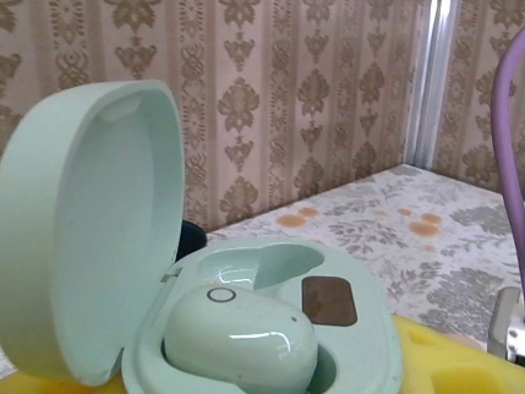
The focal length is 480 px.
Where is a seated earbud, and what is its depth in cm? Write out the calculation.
Position in the image: (247, 339)
Edges: (171, 314), (315, 366)
Apparent size = sqrt((315 - 171)^2 + (366 - 314)^2) = 153 px
Actual size ≈ 2.0 cm
Distance from the camera = focal length * actual size / apparent size = 480 * 2.0 / 153 = 6.3 cm
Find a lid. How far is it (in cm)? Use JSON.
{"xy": [87, 198], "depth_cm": 6.9}
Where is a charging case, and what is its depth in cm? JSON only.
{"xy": [85, 282], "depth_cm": 6.7}
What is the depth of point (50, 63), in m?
0.460
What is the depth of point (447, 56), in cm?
85.0
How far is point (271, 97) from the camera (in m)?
0.659
